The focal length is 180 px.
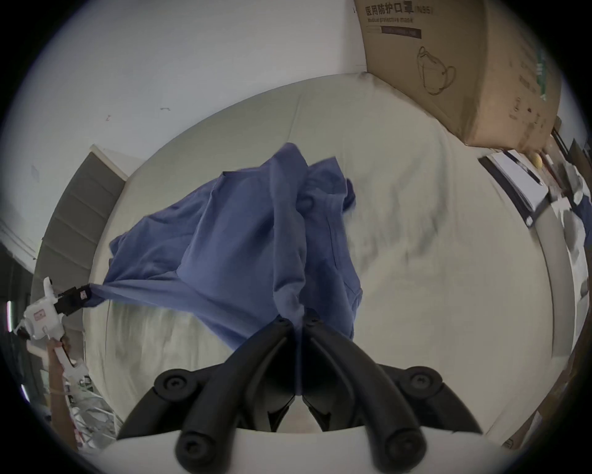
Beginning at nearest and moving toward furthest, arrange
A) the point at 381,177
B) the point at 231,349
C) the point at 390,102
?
1. the point at 231,349
2. the point at 381,177
3. the point at 390,102

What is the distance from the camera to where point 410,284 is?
15.6 cm

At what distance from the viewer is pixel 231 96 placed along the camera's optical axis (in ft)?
1.868

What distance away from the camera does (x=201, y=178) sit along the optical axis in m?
0.345

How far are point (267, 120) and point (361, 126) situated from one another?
0.803 ft

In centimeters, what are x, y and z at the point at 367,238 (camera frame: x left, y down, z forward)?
(-8.2, 0.1, 19.1)

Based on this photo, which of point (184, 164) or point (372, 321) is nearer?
point (372, 321)

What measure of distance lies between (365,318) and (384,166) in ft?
0.698

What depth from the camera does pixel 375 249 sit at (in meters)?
0.183

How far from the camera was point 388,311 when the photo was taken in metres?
0.152

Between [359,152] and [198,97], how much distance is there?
76.9 centimetres

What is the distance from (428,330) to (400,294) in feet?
0.173

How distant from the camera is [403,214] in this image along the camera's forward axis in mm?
191

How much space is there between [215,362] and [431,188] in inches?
14.53

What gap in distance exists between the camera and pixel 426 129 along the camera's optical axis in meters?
0.249

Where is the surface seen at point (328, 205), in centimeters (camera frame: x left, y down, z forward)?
(-3.8, -3.7, 19.8)

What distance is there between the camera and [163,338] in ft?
0.653

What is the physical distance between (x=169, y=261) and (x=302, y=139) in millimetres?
319

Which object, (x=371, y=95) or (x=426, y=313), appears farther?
(x=371, y=95)

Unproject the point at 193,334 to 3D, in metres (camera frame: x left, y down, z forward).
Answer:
(0.142, 0.134, 0.191)

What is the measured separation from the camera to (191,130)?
1.992 feet

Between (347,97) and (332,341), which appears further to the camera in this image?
(347,97)

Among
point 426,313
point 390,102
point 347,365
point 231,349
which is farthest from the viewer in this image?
point 390,102
